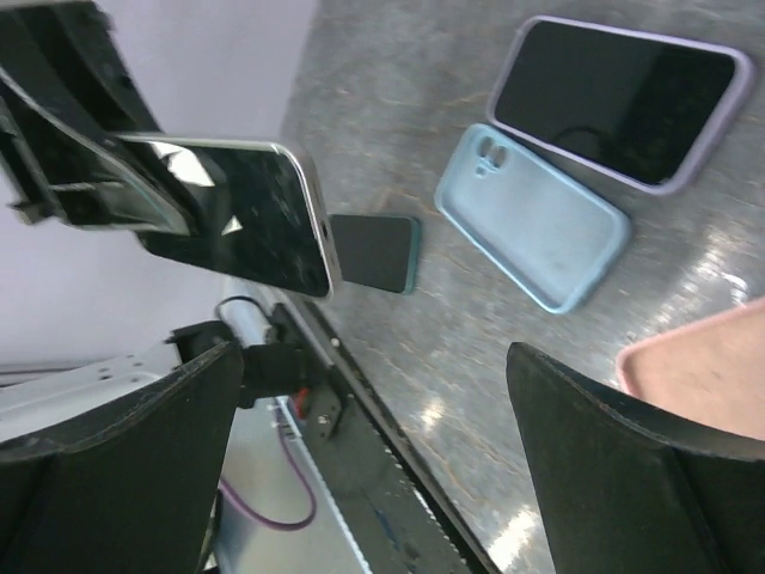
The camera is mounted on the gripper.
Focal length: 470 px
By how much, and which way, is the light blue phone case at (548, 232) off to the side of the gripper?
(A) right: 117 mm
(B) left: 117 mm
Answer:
(A) right: 117 mm
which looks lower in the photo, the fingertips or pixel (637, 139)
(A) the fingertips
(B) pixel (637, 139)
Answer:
(A) the fingertips
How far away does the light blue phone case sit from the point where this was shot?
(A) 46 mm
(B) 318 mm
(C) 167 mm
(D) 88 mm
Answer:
(B) 318 mm
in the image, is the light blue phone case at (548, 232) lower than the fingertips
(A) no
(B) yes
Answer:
(A) no
